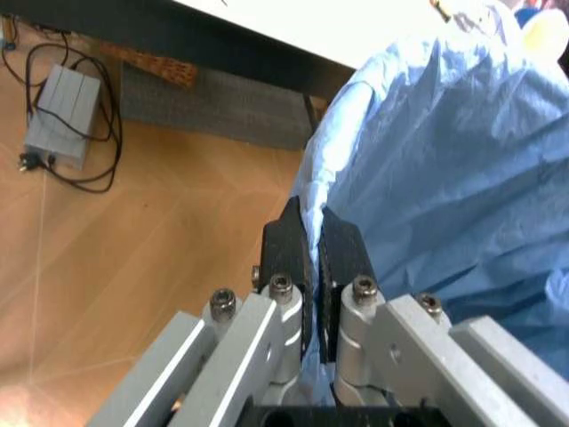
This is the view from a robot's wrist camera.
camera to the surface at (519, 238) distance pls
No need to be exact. about 8 inches
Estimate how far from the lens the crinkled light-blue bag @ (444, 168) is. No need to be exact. about 8 inches
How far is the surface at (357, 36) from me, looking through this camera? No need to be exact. about 11 inches
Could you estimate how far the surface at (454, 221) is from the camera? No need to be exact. about 8 inches
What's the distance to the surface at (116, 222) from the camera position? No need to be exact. about 33 inches
